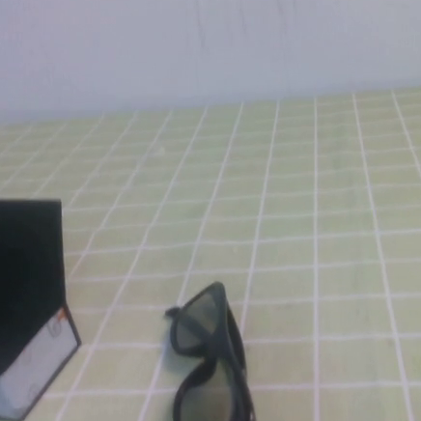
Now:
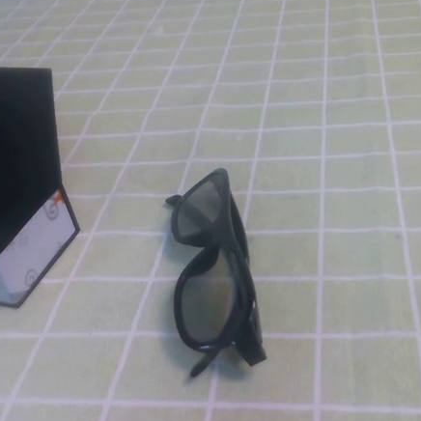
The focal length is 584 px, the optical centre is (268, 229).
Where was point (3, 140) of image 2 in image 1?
[12, 260]
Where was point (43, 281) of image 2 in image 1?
[45, 395]
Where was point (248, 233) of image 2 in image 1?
[245, 342]
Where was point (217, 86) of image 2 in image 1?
[215, 200]
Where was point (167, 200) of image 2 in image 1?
[166, 312]
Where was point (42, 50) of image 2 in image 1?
[49, 171]
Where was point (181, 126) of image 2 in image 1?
[180, 239]
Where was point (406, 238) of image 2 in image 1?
[399, 345]
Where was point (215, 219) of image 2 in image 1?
[213, 331]
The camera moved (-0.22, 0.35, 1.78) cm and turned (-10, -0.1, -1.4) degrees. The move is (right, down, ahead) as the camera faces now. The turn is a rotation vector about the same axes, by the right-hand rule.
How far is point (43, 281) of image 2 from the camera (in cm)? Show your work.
In image 1: (45, 395)
Lens distortion: small
With the camera's turn undone = (45, 395) rotated by (10, 0.1, 1.4) degrees = (51, 284)
Parallax in x = 51 - 43 = 8 px, too small to triangulate
Estimated depth: about 35.5 cm
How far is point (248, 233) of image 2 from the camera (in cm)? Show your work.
In image 1: (245, 342)
Lens distortion: small
With the camera's turn undone = (245, 342) rotated by (10, 0.1, 1.4) degrees = (245, 238)
Parallax in y = 238 - 233 = 5 px, too small to triangulate
Estimated depth: about 37.0 cm
